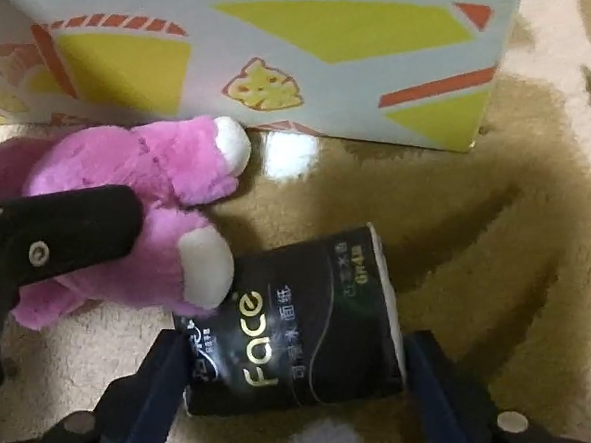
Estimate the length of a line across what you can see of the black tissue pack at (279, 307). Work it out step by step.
Real size ≈ 4.4 cm
Edge pixels: (270, 249), (296, 407)
Apparent size = √((296 - 270)² + (407 - 249)²) = 160 px
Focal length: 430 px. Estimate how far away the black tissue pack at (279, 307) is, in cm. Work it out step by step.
Depth = focal length · real size / apparent size = 430 · 4.4 / 160 = 11.8 cm
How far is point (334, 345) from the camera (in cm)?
10.8
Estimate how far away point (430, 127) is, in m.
0.120
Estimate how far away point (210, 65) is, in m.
0.107
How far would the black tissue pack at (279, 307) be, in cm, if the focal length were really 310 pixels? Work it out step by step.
Depth = focal length · real size / apparent size = 310 · 4.4 / 160 = 8.5 cm
